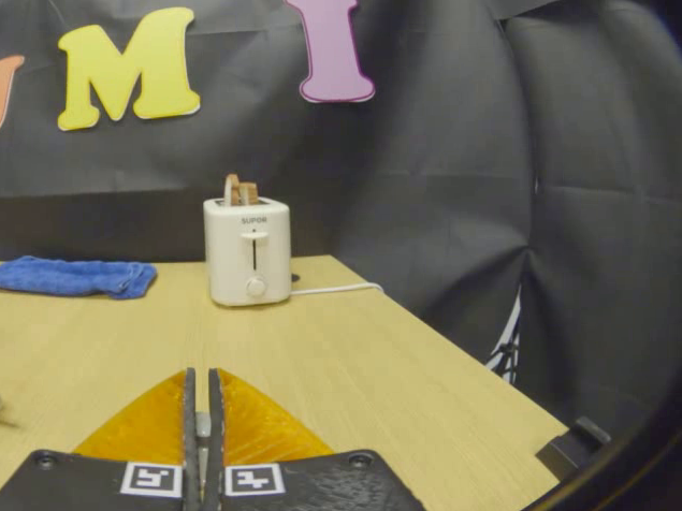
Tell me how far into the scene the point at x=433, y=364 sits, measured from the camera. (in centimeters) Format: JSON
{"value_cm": 36.4}
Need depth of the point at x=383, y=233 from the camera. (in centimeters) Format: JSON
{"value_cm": 77.2}
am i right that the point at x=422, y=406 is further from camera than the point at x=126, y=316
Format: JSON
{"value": false}
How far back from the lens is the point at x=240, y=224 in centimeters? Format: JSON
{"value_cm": 47.0}
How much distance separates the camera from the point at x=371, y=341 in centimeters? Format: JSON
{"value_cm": 41.9}
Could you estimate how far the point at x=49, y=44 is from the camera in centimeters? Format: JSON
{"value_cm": 47.6}
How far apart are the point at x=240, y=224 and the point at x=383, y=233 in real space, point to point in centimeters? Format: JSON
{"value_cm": 38.6}
